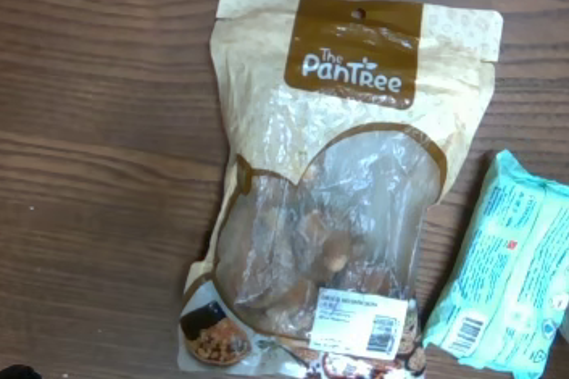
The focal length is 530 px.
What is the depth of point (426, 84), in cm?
28.2
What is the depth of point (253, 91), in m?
0.274
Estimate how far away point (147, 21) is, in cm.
29.9
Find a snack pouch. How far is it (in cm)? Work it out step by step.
Position in the image: (357, 79)
Endpoints: (312, 377), (360, 1)
Size in pixels = sqrt((360 - 312)^2 + (377 - 1)^2) = 379 px
Physical size: about 21.4 cm
Depth = focal length * physical size / size in pixels = 530 * 21.4 / 379 = 29.9 cm
